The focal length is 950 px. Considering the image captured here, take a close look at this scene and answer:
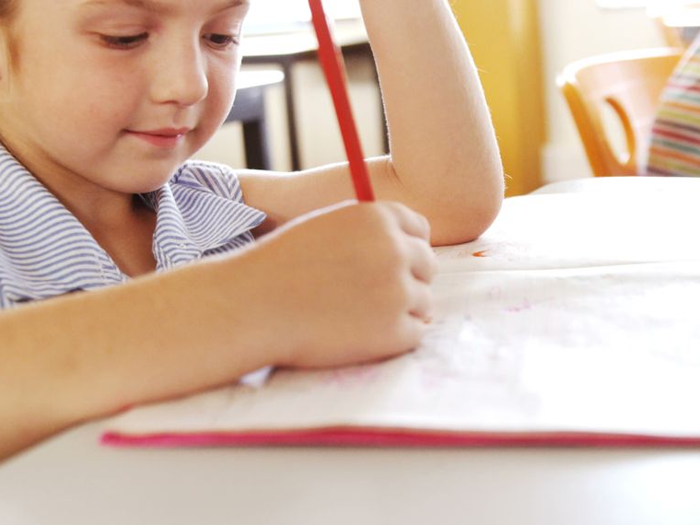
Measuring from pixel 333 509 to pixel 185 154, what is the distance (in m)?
0.52

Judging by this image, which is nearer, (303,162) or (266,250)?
(266,250)

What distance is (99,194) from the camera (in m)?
0.85

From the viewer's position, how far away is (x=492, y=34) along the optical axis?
3.63 m

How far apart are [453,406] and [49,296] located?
15.7 inches

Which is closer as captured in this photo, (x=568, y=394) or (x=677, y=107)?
(x=568, y=394)

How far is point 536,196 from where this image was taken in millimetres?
936

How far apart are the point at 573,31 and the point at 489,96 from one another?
1.53 ft

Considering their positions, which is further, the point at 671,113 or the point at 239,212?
the point at 671,113

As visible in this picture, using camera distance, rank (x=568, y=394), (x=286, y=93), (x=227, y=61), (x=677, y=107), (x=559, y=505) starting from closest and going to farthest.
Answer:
1. (x=559, y=505)
2. (x=568, y=394)
3. (x=227, y=61)
4. (x=677, y=107)
5. (x=286, y=93)

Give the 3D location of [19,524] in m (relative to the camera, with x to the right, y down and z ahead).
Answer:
(-0.12, 0.10, 0.35)

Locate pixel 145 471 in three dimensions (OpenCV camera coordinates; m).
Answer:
(-0.08, 0.08, 0.39)

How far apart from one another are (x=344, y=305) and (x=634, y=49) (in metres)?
3.54

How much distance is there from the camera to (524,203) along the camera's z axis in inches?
35.8

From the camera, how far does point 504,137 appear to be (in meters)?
3.73

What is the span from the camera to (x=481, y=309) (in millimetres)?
549

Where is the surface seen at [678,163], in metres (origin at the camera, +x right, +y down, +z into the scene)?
(0.63, -0.19, 1.79)

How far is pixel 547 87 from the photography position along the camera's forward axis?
12.7 feet

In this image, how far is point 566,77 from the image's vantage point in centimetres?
176

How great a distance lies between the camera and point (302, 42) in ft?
13.0

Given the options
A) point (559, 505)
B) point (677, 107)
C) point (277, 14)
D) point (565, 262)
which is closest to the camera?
point (559, 505)

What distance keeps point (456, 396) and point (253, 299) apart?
119 millimetres

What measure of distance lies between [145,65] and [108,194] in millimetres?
180
